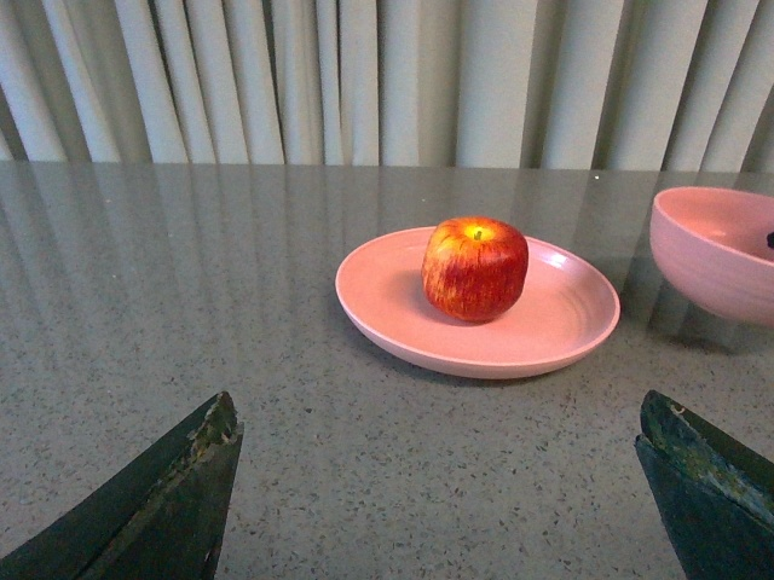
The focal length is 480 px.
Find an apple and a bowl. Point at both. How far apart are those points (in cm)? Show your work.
Apple: at (475, 268), depth ≈ 29.8 cm
Bowl: at (714, 254), depth ≈ 27.3 cm
Offset in the image plane ≈ 13.2 cm
Depth offset = 29.8 - 27.3 = 2.5 cm
Distance = √(offset in the image plane² + depth offset²) = √(13.2² + 2.5²) = 13.4 cm
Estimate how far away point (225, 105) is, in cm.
66.6
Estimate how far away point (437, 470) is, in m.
0.231
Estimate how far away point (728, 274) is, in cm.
26.9
